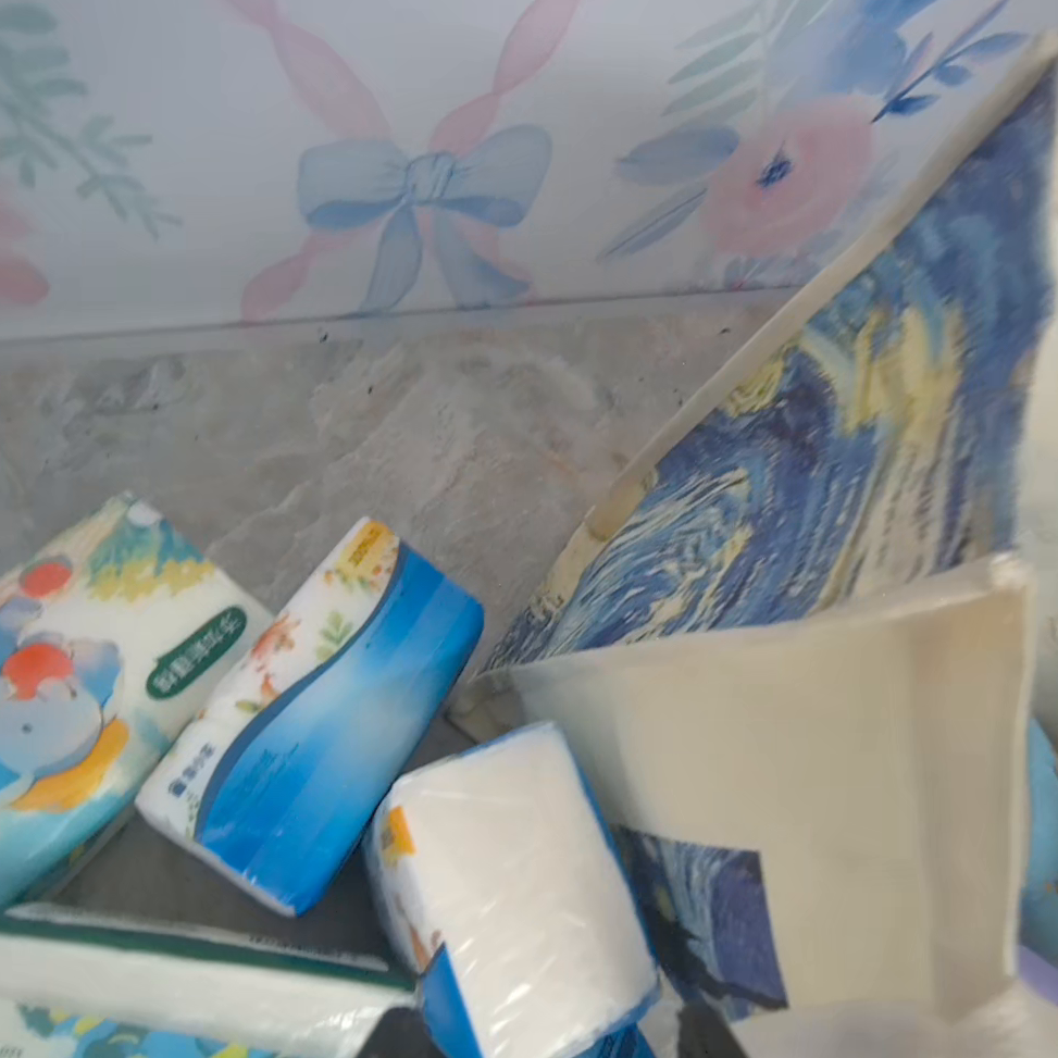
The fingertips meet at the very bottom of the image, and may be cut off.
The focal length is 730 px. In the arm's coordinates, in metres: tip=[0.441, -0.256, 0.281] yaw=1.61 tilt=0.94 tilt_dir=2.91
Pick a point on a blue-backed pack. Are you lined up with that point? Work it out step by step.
Blue-backed pack: pixel (275, 775)
Going straight down, the gripper lands at: (349, 988)
Gap right in the picture ≈ -0.041 m
Gap up in the picture ≈ 0.065 m
Picture right, in the arm's axes = (cos(yaw), sin(yaw)) = (cos(1.61), sin(1.61)) = (-0.039, 0.999)
Picture up, in the arm's axes = (-sin(yaw), cos(yaw)) = (-0.999, -0.039)
Move = gap right * picture right + gap up * picture up = -0.041 * (-0.039, 0.999) + 0.065 * (-0.999, -0.039) = (-0.063, -0.043) m
Target = tip + move = (0.441, -0.256) + (-0.063, -0.043) = (0.378, -0.299) m
Distance to move = sqrt((-0.063)^2 + (-0.043)^2) = 0.076 m
Lined up (within 0.02 m)? 0.076 >= 0.02, so no
